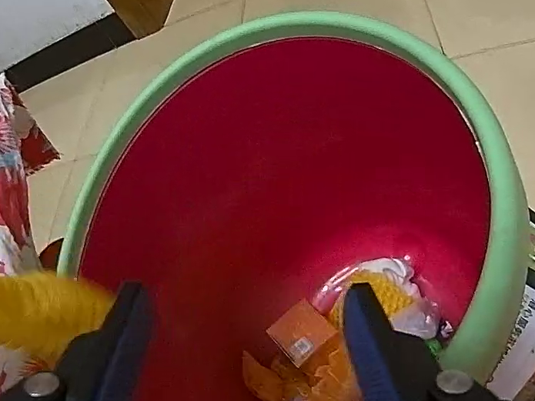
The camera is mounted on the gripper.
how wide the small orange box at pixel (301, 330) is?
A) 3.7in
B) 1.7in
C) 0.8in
B)
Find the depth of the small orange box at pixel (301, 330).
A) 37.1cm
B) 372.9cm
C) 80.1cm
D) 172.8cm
A)
